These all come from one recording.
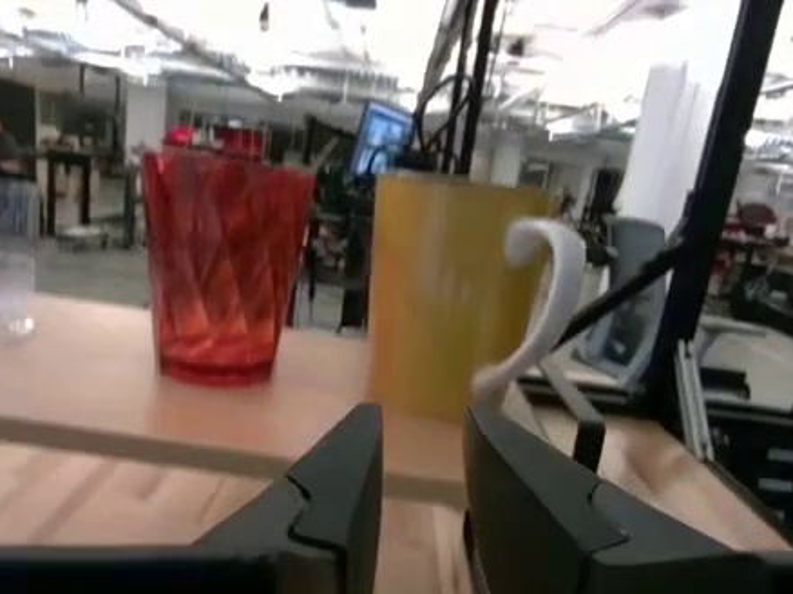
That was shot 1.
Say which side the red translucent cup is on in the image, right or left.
Left.
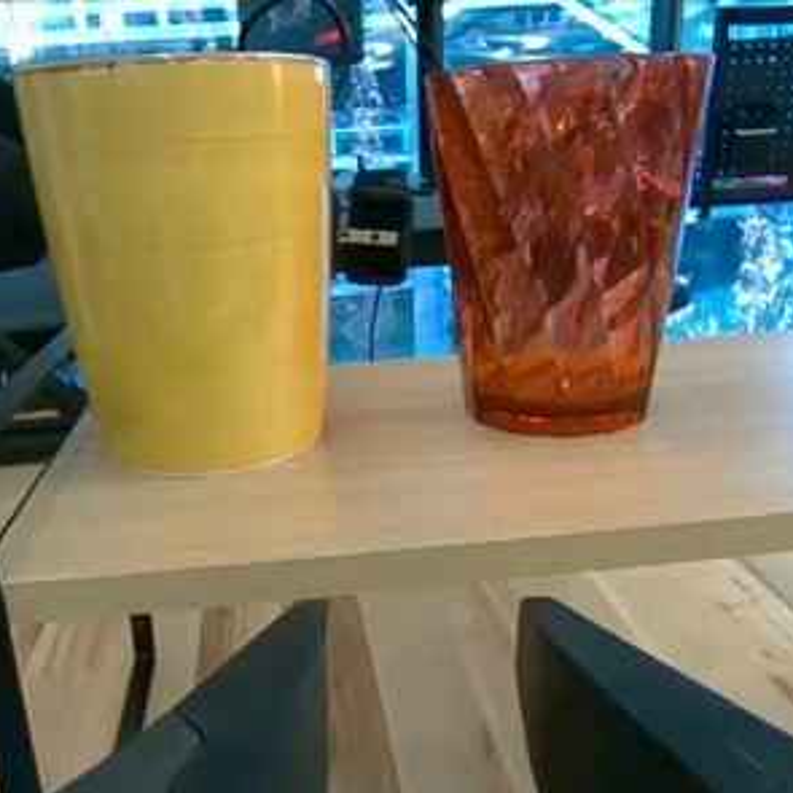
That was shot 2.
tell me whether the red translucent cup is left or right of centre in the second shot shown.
Right.
